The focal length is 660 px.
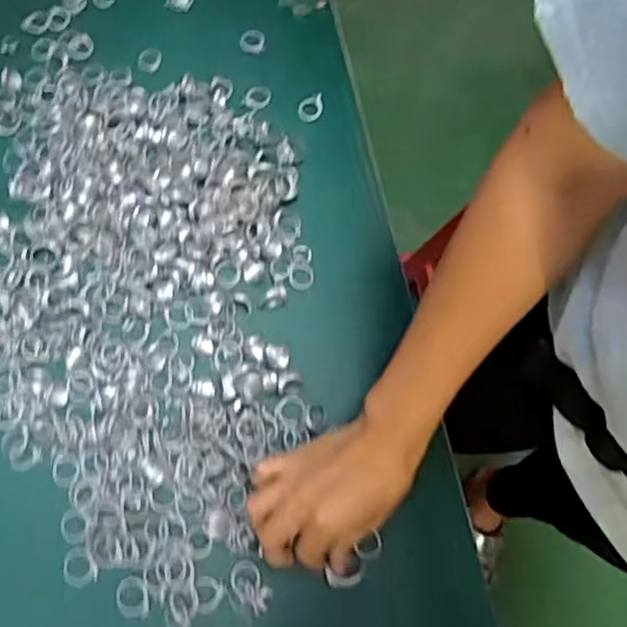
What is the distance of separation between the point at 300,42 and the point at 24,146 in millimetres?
294

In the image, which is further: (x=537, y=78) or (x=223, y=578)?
(x=537, y=78)

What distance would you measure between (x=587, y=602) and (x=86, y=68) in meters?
1.251

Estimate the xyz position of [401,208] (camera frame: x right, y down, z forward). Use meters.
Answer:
(0.178, -0.217, 1.356)

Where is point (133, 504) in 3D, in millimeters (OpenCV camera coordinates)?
(-139, 146, 501)

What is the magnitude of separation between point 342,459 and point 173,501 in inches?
5.72

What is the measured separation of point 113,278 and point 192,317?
7.8 centimetres

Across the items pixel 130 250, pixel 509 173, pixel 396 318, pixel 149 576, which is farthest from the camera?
pixel 396 318

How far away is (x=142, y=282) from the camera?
539 millimetres

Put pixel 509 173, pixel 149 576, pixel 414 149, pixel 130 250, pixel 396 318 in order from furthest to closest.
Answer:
pixel 414 149 → pixel 396 318 → pixel 130 250 → pixel 149 576 → pixel 509 173

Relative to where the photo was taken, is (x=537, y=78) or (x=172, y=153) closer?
(x=172, y=153)

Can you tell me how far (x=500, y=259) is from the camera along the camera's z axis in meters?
0.395

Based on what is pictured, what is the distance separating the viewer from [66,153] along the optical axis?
22.57 inches

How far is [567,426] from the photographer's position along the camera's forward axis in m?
0.466

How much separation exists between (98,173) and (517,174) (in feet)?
1.225

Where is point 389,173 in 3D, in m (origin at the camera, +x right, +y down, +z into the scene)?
(0.156, -0.293, 1.366)

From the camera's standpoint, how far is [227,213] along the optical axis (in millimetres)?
562

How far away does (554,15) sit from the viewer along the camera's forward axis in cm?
29.7

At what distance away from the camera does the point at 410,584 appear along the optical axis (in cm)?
79.9

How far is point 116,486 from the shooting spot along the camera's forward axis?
1.644 ft

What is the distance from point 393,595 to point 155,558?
0.393 meters

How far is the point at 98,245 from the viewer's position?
55.0 centimetres

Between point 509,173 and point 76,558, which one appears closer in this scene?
point 509,173
